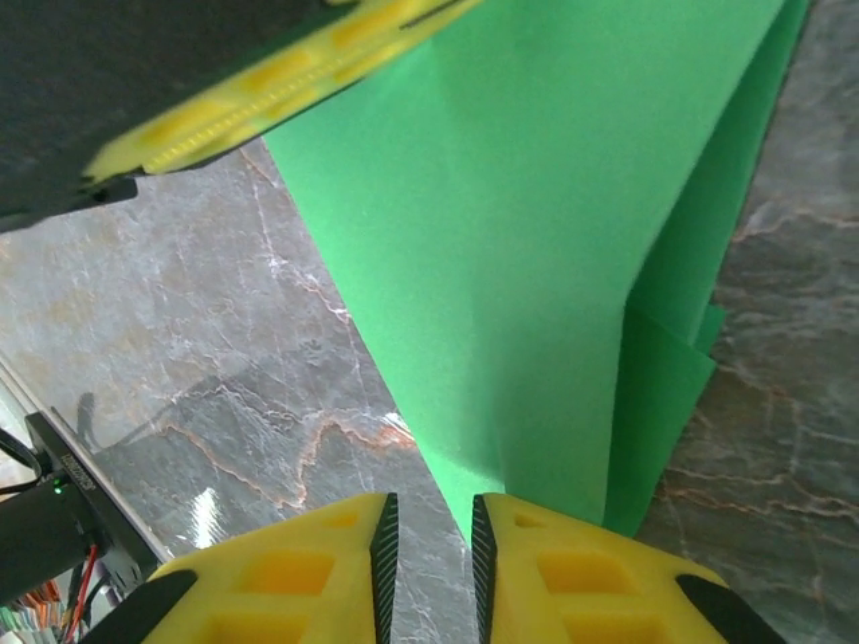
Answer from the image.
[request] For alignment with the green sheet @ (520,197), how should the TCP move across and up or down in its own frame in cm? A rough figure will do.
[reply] Move 1 centimetre to the right and 5 centimetres up.
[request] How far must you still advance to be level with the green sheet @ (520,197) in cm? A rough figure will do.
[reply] I'd say 1 centimetre.
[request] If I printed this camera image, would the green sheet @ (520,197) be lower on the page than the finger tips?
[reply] No.
